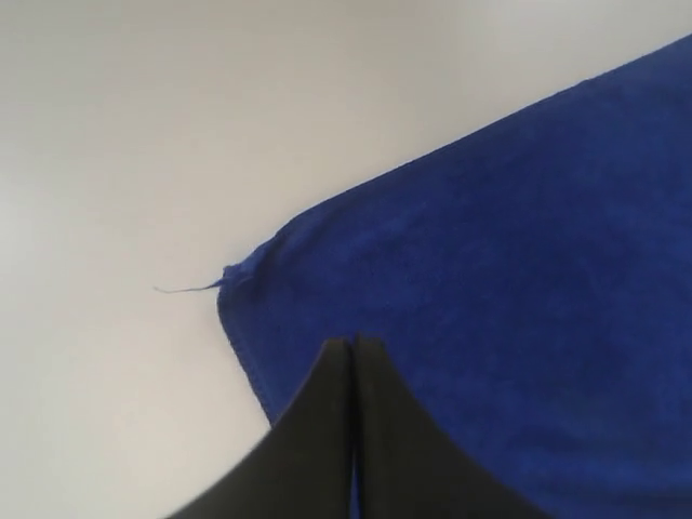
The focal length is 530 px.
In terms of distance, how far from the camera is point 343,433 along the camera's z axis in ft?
0.27

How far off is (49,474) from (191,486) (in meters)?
0.07

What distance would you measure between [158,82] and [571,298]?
28.1 cm

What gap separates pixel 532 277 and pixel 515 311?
0.02m

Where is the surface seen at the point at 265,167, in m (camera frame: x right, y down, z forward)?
(-0.048, -0.042, 0.326)

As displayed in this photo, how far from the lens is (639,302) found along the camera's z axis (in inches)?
12.24

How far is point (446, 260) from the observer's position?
0.31 metres

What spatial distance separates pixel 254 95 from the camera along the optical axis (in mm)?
337

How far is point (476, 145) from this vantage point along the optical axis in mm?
330

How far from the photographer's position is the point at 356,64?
1.137ft

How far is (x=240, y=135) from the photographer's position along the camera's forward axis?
330mm

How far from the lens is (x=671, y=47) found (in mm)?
350

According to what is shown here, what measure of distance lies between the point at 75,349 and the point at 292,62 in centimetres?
21.4

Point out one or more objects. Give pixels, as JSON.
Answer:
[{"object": "loose thread", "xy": [187, 290]}]

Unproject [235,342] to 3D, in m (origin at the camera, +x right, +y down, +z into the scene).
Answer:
(-0.061, 0.059, 0.297)
